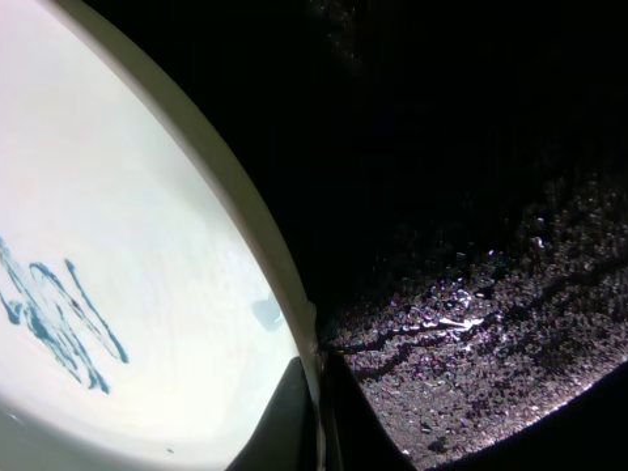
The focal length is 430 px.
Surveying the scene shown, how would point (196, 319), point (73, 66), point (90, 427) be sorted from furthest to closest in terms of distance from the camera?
point (90, 427) > point (196, 319) > point (73, 66)

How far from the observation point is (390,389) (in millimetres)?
111

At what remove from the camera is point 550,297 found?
88mm

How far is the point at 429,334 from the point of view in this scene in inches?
3.96

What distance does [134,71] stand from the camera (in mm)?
77

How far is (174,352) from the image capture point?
0.109 metres

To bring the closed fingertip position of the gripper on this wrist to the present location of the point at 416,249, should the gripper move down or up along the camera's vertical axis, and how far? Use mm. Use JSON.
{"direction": "up", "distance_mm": 32}

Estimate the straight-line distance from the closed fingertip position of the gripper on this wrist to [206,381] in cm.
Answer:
3.1

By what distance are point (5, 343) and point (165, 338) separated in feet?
0.221

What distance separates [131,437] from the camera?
0.448 feet

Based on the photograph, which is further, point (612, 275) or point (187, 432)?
point (187, 432)

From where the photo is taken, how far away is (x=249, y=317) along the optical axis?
0.312 ft

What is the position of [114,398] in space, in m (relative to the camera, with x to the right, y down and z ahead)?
(-0.061, 0.050, 0.129)

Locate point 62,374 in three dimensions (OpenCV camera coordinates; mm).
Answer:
(-80, 44, 132)

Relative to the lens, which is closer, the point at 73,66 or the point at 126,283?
the point at 73,66

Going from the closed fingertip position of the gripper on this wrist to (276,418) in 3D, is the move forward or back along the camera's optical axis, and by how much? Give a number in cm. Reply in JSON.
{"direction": "back", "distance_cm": 2.9}

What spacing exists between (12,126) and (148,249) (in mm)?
39

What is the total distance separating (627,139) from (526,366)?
0.053 m

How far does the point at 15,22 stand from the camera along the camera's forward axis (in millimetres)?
79

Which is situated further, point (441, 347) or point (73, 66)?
point (441, 347)

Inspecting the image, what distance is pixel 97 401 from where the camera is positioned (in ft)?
0.433

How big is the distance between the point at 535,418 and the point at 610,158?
64 mm

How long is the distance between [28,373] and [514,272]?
5.90 inches

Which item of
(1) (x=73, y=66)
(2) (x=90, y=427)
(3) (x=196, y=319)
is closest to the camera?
(1) (x=73, y=66)

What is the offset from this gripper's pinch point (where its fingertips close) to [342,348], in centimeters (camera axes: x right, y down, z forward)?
(0.9, -0.6, 1.4)

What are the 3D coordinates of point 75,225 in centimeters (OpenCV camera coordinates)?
(-5.6, -0.2, 9.7)
